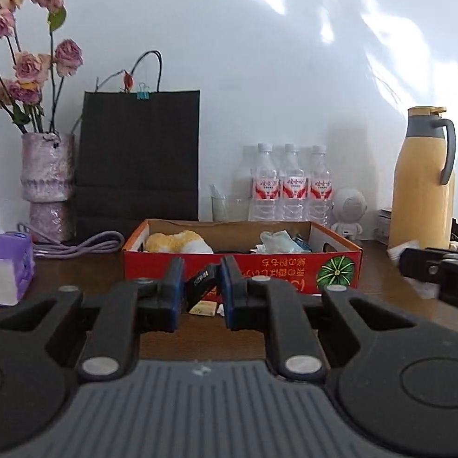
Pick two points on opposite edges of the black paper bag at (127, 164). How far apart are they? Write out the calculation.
Actual size ≈ 24.8 cm
Endpoints: (76, 164), (198, 166)
Apparent size = √((198 − 76)² + (166 − 164)²) = 122 px
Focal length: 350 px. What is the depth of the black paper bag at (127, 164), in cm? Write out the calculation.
Depth = focal length × actual size / apparent size = 350 × 24.8 / 122 = 71.1 cm
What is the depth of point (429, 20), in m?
0.751
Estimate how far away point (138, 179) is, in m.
0.675
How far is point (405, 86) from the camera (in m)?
0.767
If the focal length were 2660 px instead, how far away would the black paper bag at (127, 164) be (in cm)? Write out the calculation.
Depth = focal length × actual size / apparent size = 2660 × 24.8 / 122 = 540.7 cm
